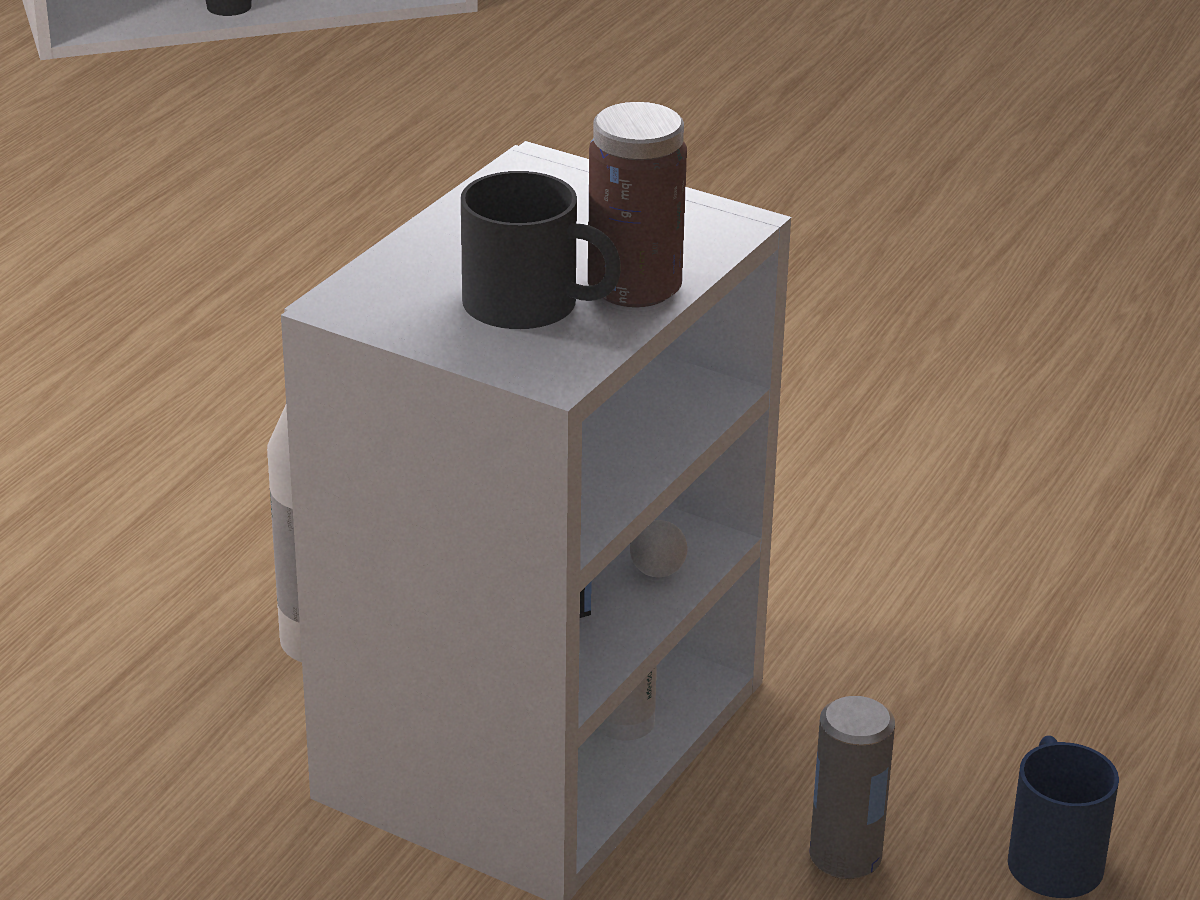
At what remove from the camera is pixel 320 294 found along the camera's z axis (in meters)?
1.750

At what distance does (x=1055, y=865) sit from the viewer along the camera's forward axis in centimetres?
186.2

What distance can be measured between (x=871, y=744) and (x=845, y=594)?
1.228ft

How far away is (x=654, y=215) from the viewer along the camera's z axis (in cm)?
170.0

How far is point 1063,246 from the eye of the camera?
2695 millimetres

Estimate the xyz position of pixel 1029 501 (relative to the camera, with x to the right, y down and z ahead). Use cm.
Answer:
(38.0, 4.6, 230.2)

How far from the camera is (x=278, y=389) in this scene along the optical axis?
8.006ft

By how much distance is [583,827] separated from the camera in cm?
190.9

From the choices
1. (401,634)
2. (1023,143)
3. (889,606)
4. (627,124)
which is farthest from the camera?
(1023,143)

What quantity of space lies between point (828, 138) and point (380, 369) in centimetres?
129.3

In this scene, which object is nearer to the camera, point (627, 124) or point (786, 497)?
point (627, 124)

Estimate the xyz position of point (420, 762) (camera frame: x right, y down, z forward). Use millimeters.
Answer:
(-129, 224, 1869)

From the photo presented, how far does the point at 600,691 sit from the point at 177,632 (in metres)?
0.457

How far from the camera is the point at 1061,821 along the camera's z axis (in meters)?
1.839

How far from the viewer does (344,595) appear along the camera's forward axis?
1.826 m

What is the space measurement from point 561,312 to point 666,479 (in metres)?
0.158

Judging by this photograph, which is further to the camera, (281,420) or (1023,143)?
(1023,143)
